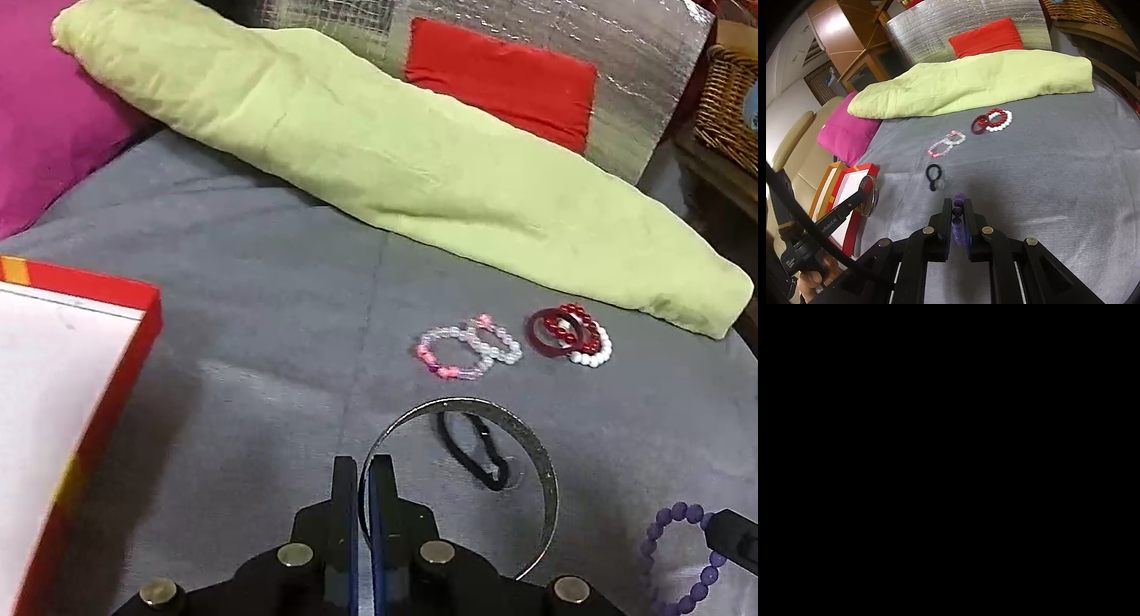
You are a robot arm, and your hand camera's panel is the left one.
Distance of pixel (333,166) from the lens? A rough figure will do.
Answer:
37cm
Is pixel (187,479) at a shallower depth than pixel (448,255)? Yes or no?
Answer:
Yes
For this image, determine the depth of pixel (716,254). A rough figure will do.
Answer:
47cm
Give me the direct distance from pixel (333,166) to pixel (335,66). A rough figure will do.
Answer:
25cm
